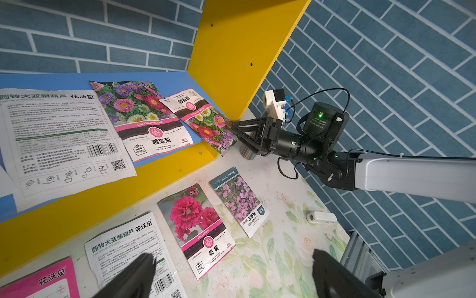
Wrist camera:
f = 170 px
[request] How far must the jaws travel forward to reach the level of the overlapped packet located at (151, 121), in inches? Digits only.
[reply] 9
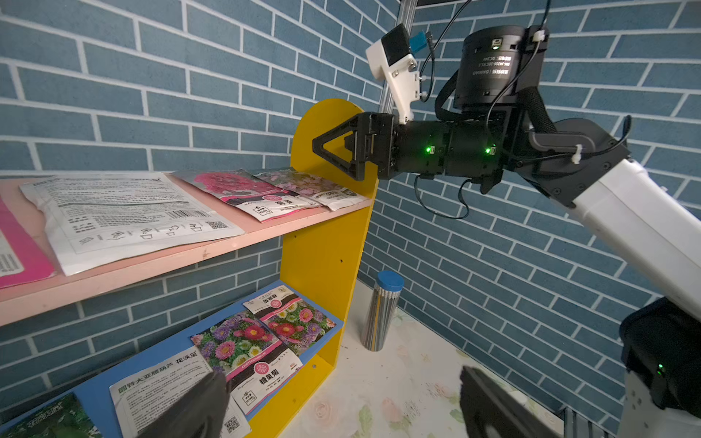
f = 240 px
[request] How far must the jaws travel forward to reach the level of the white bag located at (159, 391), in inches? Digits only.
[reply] 6
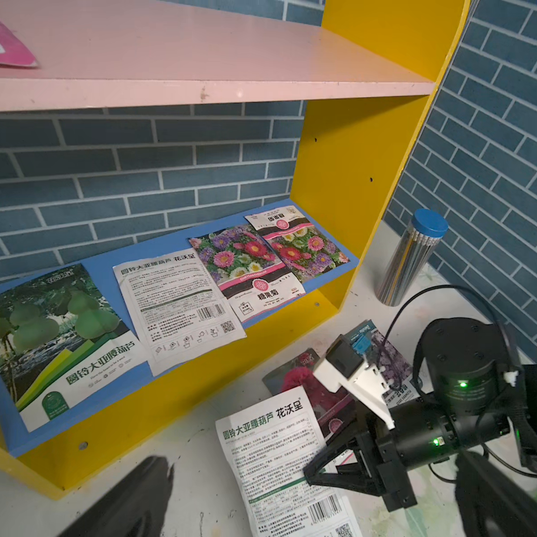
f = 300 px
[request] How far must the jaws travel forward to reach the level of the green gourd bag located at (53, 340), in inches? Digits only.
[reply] 8
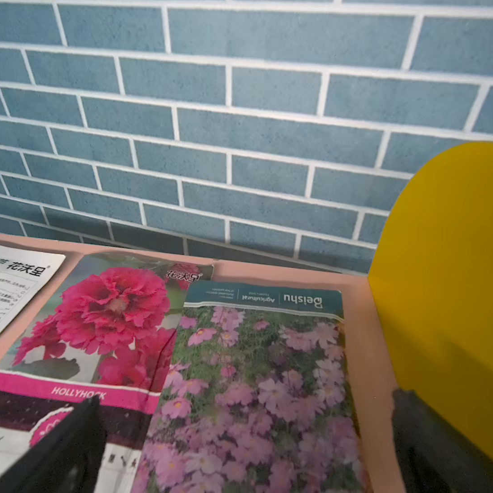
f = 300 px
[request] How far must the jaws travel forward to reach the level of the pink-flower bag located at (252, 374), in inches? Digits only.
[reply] 3
